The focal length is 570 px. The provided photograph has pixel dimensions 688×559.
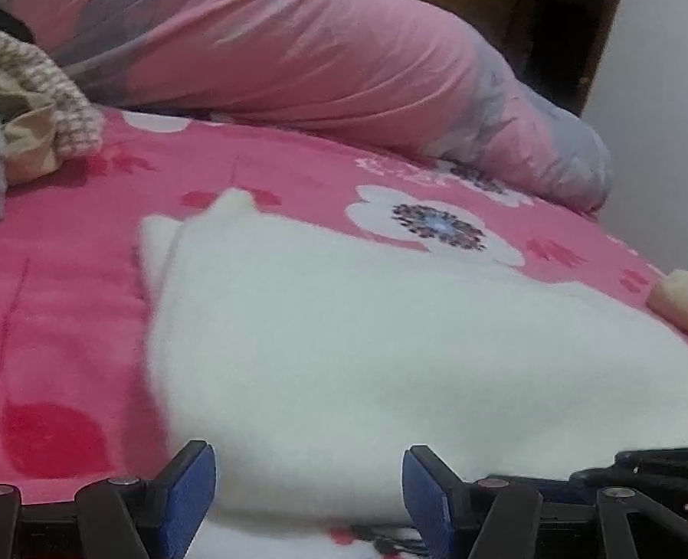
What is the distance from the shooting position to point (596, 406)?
0.319 meters

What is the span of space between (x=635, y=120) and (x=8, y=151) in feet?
6.961

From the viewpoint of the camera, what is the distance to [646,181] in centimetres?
186.2

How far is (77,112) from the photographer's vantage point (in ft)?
1.518

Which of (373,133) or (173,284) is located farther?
(373,133)

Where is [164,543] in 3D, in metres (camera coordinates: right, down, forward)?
(-0.032, 0.048, 0.093)

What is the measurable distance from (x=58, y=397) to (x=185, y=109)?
687 millimetres

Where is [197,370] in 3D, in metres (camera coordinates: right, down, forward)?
(-0.054, 0.033, 0.207)

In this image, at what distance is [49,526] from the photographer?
0.269ft

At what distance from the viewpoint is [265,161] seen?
71.2cm

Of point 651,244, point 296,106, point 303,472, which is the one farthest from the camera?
point 651,244

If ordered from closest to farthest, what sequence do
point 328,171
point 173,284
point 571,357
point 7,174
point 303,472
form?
point 303,472 < point 173,284 < point 571,357 < point 7,174 < point 328,171

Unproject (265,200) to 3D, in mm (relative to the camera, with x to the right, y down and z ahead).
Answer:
(-82, -84, 598)

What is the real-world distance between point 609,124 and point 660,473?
2.178 metres

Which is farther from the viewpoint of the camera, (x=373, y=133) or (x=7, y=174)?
(x=373, y=133)

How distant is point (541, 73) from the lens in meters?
2.542

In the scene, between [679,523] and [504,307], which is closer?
[679,523]

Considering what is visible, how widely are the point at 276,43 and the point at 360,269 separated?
54.2 cm

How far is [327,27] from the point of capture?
79.9cm

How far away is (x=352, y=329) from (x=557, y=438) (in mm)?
129

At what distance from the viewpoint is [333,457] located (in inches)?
8.01

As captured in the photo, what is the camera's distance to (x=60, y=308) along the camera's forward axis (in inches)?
11.02

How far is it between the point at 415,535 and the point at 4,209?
14.59 inches
